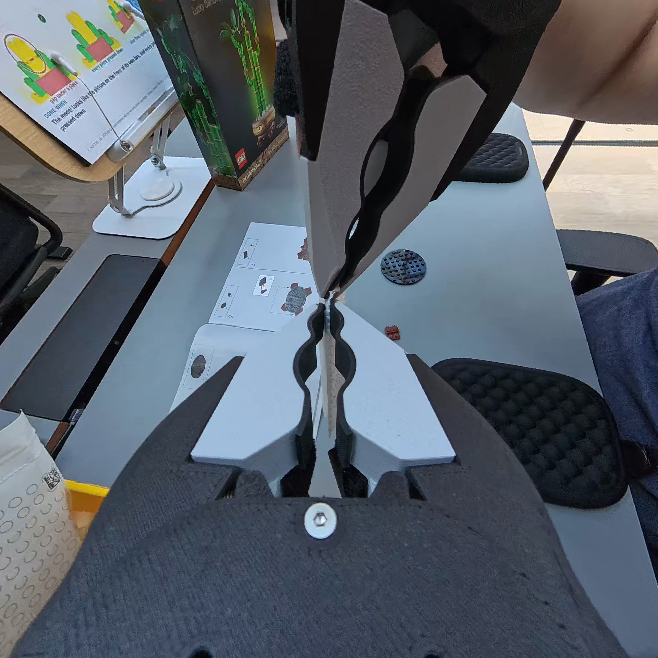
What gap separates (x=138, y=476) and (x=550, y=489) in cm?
32.0

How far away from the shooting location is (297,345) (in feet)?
0.330

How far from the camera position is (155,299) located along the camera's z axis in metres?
0.404

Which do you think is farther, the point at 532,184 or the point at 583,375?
the point at 532,184

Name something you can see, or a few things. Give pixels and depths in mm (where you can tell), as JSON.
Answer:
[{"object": "small red-brown plate", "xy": [392, 333]}, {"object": "thin white paper bag", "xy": [329, 384], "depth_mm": 162}, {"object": "grey table", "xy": [462, 249], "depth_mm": 409}, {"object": "black round studded plate", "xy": [403, 267], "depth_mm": 398}, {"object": "printed sheet", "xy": [71, 71], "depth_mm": 301}, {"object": "open instruction booklet", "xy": [263, 270], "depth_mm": 415}]

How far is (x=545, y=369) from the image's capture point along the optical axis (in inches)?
12.40

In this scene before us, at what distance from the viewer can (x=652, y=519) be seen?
268 millimetres

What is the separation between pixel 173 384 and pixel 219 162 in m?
0.379

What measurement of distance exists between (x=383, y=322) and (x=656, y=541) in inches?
14.18

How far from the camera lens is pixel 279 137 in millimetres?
556

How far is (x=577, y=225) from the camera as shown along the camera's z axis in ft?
4.475

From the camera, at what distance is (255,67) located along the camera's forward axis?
0.436 metres

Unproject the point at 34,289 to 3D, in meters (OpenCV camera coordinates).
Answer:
(-1.344, -0.182, 1.259)

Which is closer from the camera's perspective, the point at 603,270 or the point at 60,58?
the point at 60,58

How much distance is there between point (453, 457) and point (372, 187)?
12.0cm

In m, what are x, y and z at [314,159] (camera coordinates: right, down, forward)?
(-0.005, -0.060, 0.098)

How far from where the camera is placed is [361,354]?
0.315 feet

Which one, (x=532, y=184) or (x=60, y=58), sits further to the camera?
(x=532, y=184)
